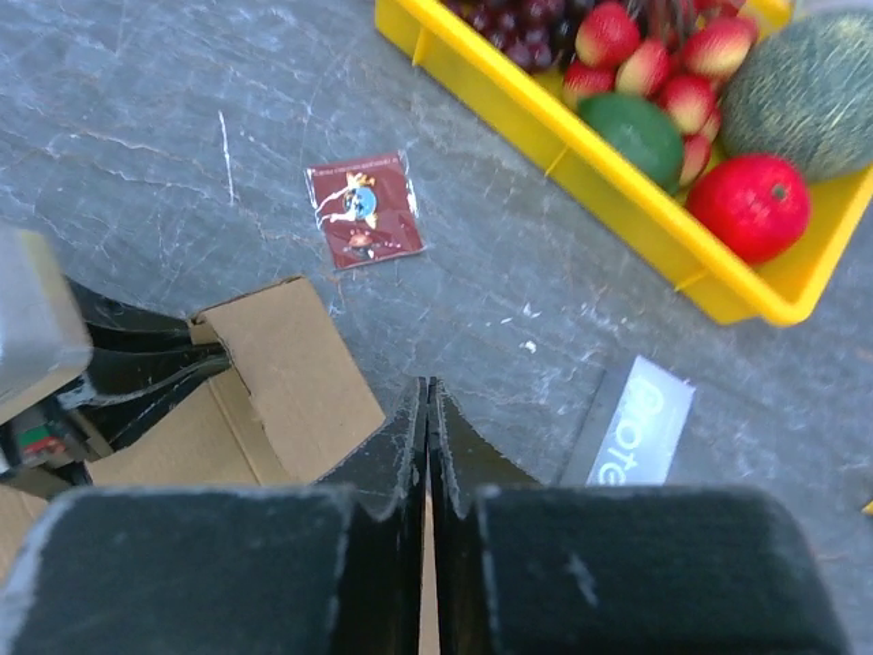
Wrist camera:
Prompt: is the small red packet thinner than 5 in across
Reply YES or NO.
Response: YES.

Prompt: What's the z-distance of the small red packet from the camera (inches)? Leave out the unit.
Response: 13.6

Prompt: What is the depth value of the box seen at column 780, row 292 (inches)? Leave out the unit.
Response: 13.7

